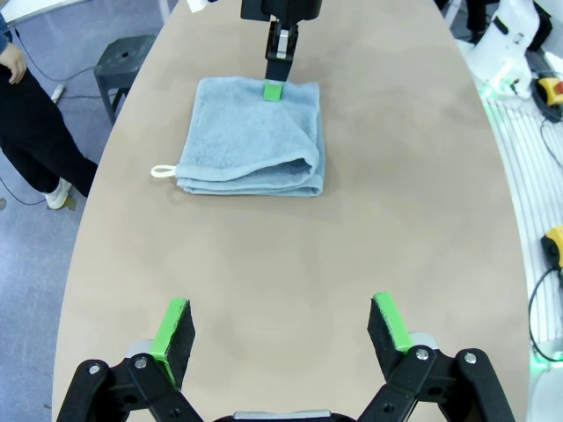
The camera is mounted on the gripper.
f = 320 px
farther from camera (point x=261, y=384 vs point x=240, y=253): Point x=240, y=253
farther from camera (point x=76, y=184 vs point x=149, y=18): Point x=149, y=18
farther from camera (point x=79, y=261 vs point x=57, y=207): Point x=57, y=207
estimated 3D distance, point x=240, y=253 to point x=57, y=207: 137.6 cm
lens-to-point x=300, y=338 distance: 31.3 cm
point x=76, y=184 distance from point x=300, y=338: 121.3 cm
